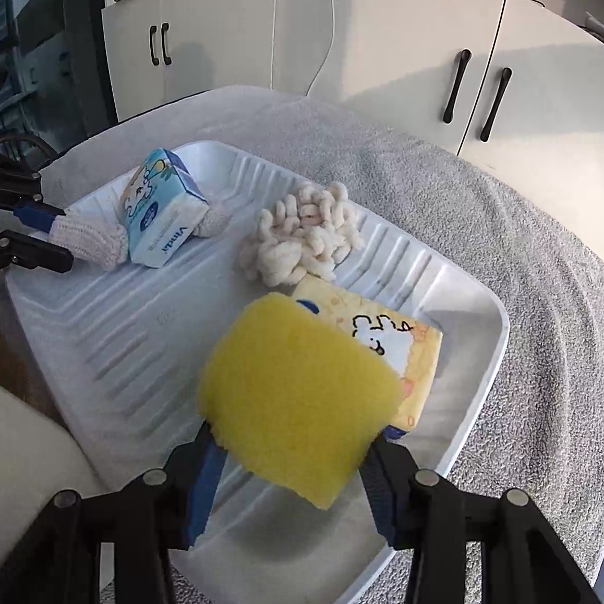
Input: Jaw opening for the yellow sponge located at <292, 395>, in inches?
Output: 2.4
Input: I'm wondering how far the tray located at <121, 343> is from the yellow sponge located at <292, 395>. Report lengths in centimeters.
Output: 11.1
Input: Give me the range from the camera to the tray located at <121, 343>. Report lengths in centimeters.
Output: 15.7
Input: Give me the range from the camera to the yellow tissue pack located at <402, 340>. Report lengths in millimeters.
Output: 134
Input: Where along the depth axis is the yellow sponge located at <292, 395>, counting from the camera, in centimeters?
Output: 9.7
